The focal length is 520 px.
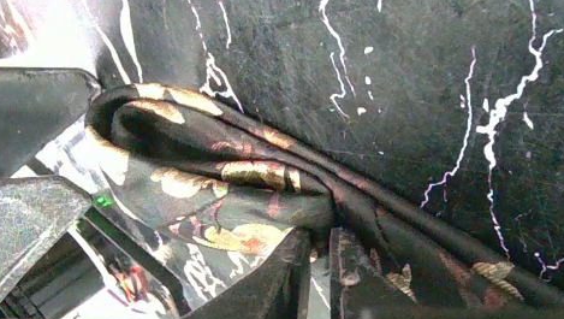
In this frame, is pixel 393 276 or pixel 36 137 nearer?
pixel 393 276

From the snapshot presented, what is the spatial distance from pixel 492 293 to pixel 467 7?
0.061 metres

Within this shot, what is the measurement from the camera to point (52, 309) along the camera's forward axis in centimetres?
36.4

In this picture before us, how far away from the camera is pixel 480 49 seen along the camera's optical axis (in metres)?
0.091

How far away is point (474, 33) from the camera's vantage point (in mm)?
90

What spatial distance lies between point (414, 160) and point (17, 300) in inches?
12.69

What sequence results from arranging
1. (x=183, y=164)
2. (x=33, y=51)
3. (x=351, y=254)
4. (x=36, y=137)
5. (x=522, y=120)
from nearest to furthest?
(x=522, y=120) < (x=351, y=254) < (x=183, y=164) < (x=36, y=137) < (x=33, y=51)

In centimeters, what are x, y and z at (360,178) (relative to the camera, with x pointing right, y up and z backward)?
(2.1, -0.5, -13.4)

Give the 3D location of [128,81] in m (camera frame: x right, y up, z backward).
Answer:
(-0.059, 0.030, -0.211)

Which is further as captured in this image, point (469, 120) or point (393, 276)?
point (393, 276)

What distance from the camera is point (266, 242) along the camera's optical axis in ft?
0.494

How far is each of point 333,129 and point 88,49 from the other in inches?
5.19

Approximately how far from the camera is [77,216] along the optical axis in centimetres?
15.7

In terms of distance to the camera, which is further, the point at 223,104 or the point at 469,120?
the point at 223,104

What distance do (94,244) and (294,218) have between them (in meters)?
0.278

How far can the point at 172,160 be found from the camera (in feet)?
0.528

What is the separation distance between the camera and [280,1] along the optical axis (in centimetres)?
12.3

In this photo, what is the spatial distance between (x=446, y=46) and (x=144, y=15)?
0.359 ft

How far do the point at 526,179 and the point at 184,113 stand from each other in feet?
0.338

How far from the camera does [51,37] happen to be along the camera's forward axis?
24.6 centimetres

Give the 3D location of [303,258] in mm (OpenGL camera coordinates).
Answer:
(6, -24, -129)

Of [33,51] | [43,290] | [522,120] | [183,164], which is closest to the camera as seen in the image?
[522,120]

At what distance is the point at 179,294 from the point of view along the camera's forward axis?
346 millimetres
